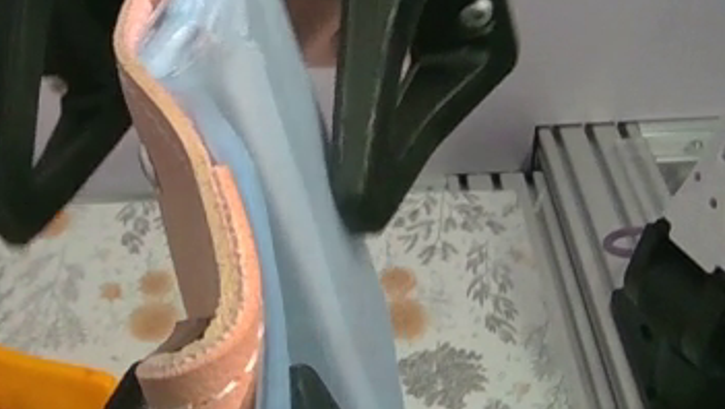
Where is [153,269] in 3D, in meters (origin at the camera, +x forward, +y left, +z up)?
(0.766, 0.181, -0.056)

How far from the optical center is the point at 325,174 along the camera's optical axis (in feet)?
0.50

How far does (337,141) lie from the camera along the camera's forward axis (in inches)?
6.33

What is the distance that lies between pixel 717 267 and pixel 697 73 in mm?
381

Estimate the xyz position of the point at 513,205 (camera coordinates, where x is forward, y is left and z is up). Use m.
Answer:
(0.819, -0.126, 0.002)

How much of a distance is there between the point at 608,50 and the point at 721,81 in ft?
0.37

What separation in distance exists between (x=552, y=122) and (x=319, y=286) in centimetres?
78.3

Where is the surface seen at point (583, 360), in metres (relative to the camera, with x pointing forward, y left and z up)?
(0.694, -0.153, -0.109)

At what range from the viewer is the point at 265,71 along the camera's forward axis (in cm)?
12.1

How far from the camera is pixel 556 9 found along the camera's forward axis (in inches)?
31.84

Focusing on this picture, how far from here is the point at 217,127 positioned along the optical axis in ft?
0.33

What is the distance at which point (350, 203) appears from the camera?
0.16m

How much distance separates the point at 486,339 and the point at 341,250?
568mm

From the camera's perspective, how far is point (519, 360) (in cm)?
69.4

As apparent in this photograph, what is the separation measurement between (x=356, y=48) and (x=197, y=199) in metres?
0.09

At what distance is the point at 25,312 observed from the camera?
2.393ft

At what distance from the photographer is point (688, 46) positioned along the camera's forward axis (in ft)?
2.77

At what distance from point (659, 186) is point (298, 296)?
740 millimetres
